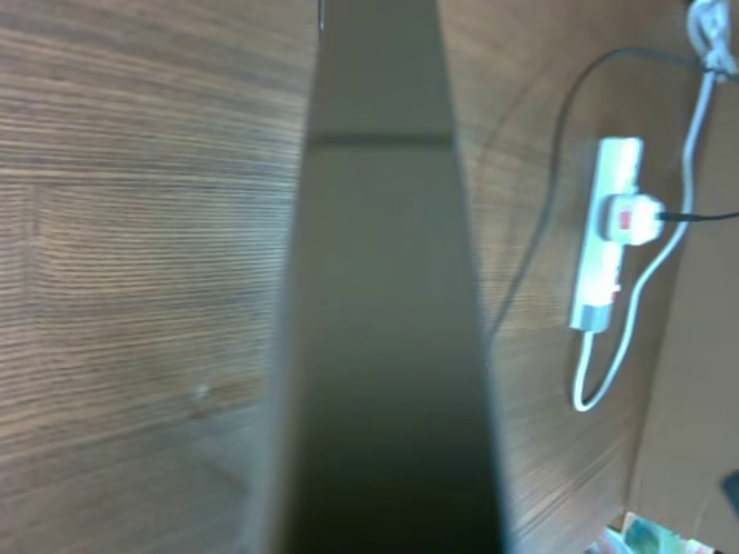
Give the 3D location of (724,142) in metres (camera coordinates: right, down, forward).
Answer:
(0.552, -0.210, 0.764)

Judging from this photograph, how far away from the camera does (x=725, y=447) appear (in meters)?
0.778

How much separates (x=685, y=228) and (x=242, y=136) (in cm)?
82.0

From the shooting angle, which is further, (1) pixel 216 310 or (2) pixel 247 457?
(2) pixel 247 457

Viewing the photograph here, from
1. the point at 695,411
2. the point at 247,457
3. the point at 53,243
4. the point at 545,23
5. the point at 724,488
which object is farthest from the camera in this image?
the point at 695,411

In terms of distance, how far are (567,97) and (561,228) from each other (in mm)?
118

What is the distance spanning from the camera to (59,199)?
0.181m

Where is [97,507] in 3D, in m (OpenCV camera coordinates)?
(-0.115, 0.098, 0.211)

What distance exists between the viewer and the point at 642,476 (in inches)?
34.24

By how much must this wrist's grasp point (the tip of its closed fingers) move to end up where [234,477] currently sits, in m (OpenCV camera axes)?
(-0.070, 0.070, 0.163)

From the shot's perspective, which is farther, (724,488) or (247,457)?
(724,488)

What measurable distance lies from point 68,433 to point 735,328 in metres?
0.893

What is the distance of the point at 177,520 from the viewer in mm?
70

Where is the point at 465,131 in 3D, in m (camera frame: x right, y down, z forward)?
(0.066, -0.099, 0.340)

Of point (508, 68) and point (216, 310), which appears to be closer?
point (216, 310)

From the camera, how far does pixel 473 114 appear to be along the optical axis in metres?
0.344

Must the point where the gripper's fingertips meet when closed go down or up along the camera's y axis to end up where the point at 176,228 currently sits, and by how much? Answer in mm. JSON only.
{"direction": "up", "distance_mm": 55}

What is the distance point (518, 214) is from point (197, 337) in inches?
11.18

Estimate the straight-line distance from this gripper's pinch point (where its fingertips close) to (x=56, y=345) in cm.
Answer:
15.1

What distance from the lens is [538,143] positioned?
41.3cm

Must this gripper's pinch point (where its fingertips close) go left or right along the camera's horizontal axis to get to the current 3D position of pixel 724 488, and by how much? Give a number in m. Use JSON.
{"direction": "right", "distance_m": 0.215}

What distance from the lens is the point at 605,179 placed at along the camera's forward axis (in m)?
0.506

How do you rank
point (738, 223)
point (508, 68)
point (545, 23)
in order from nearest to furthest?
point (508, 68) → point (545, 23) → point (738, 223)

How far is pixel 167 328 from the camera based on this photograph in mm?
218

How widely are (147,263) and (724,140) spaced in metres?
0.876

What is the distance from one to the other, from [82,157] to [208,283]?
0.073m

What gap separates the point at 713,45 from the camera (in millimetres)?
669
